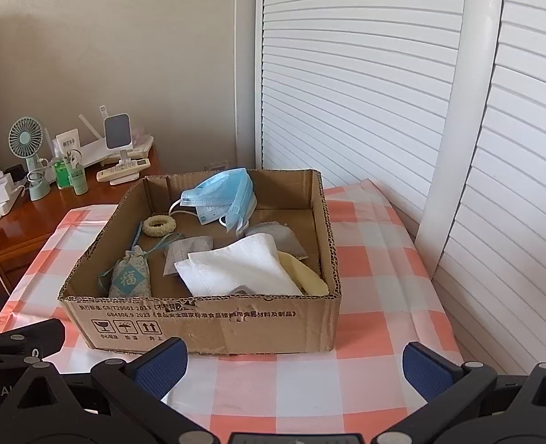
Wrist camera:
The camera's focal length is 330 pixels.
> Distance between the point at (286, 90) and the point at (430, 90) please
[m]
I get 0.482 metres.
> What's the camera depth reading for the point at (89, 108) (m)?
That's 0.858 metres.
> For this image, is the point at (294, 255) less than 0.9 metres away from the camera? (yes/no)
Yes
